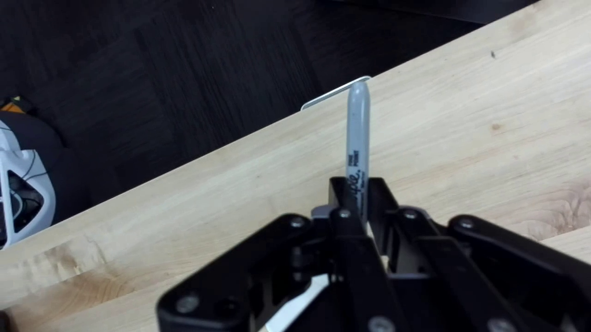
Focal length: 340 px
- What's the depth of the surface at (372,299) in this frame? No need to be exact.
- The depth is 3 in.
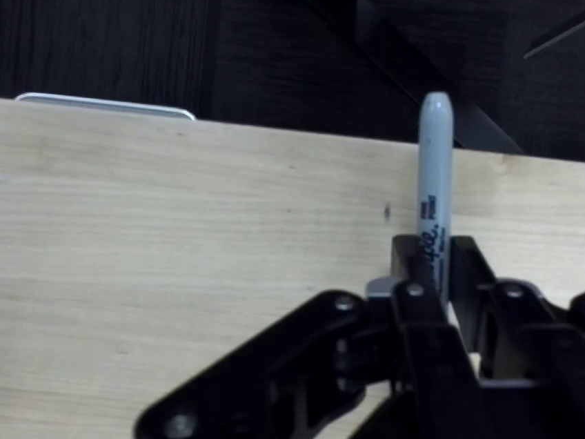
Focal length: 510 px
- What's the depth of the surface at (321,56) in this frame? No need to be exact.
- The depth is 41 in.
